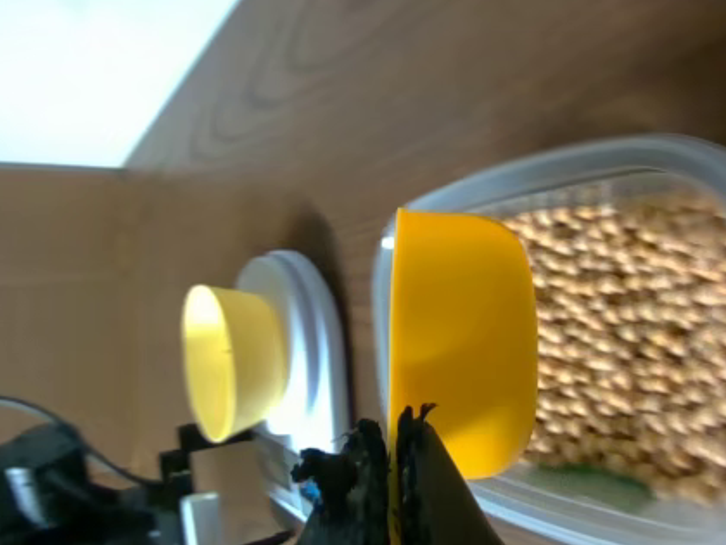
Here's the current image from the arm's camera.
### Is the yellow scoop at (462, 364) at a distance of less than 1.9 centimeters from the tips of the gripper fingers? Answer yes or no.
No.

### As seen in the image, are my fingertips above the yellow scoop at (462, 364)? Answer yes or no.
No.

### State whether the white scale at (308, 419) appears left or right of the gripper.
Easy: left.

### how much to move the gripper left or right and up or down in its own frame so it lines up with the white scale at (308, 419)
You'd move 5.2 centimeters left and 20.5 centimeters down.

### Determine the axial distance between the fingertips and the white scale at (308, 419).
About 26.6 centimeters along the axis.

